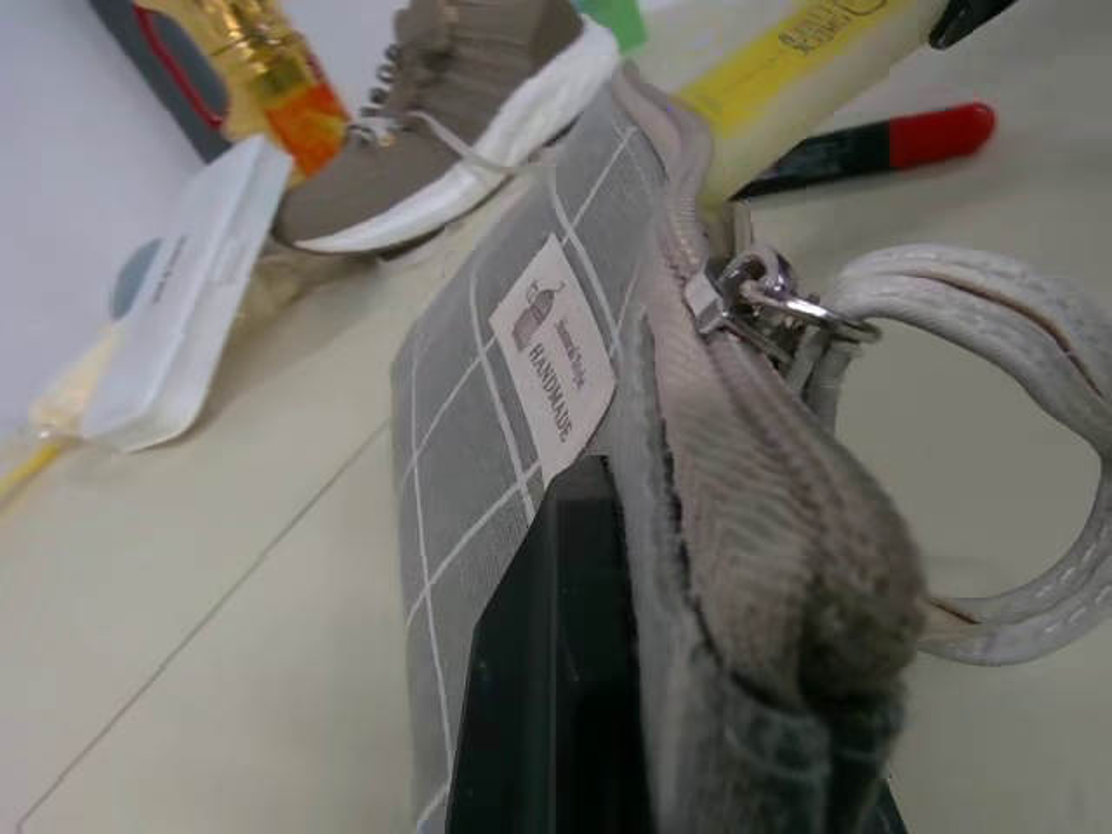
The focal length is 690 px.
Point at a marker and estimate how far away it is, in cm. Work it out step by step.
Location: (886, 143)
Opposite edges: (857, 128), (867, 175)
Span in the image = sqrt((867 - 857)**2 + (175 - 128)**2) = 48 px
True span ~ 1.8 cm
Depth = focal length * true span / span in the image = 690 * 1.8 / 48 = 25.9 cm
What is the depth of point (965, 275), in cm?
6.6
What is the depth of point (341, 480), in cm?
25.3
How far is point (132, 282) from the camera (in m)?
0.436
